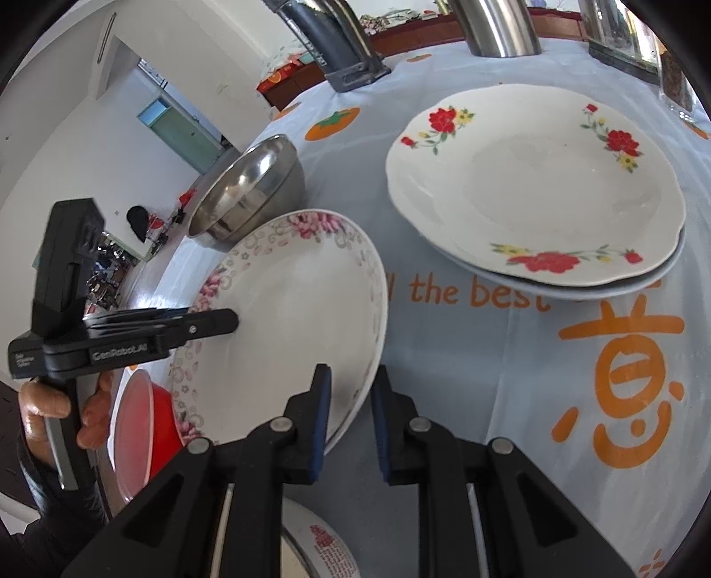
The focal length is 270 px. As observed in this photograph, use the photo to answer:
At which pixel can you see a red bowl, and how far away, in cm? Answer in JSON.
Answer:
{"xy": [147, 427], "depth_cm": 12.8}

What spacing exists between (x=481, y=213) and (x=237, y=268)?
17.6 cm

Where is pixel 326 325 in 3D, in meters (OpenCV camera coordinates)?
(-0.012, 0.012, 0.150)

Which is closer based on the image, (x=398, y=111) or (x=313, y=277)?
(x=313, y=277)

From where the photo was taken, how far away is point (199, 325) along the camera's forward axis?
0.159m

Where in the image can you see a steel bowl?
(249, 190)

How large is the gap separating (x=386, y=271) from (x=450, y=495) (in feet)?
0.406

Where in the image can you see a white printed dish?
(320, 547)

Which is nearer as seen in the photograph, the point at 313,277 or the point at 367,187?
the point at 313,277

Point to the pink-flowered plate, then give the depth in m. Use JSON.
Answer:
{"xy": [293, 303], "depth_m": 0.173}

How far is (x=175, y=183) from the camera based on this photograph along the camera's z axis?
435.3 centimetres

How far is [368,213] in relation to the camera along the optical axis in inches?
7.37

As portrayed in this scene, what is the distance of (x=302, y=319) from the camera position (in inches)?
6.39

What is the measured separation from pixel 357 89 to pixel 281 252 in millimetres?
393

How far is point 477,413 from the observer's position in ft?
0.317

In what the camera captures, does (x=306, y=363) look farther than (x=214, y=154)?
No

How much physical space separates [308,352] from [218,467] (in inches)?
3.60

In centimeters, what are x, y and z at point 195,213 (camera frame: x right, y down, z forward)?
(-15.7, -9.4, 23.8)

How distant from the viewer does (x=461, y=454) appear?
0.066 meters

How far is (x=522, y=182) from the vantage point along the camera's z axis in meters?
0.126

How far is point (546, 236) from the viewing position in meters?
0.107
